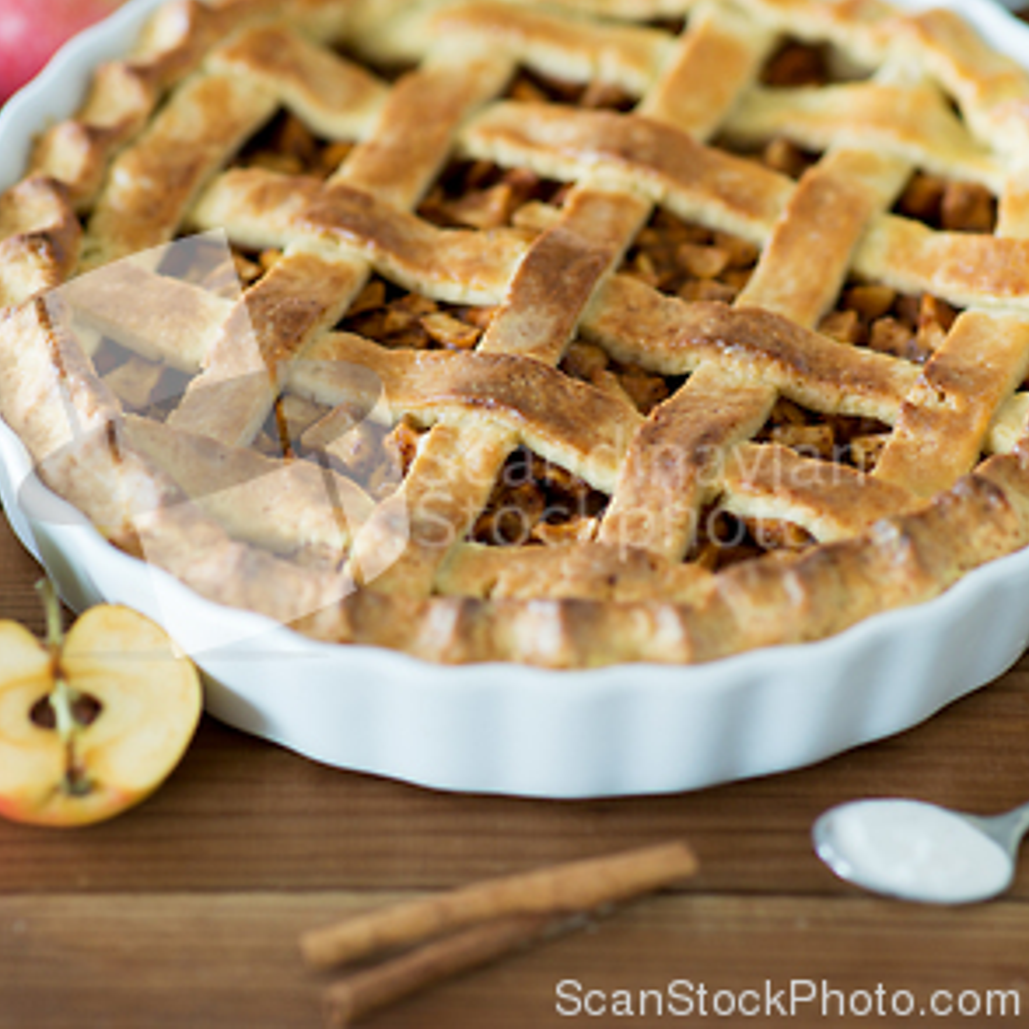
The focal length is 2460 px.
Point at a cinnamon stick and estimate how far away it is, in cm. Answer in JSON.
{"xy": [502, 901], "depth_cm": 49.2}
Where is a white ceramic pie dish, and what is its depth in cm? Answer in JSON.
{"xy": [593, 701], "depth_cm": 49.0}
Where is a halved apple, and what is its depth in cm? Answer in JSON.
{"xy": [61, 715], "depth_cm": 49.8}
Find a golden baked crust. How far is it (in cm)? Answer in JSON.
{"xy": [575, 302], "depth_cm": 56.4}
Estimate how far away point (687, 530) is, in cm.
51.9
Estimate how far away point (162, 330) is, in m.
0.560
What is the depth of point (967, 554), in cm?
51.0
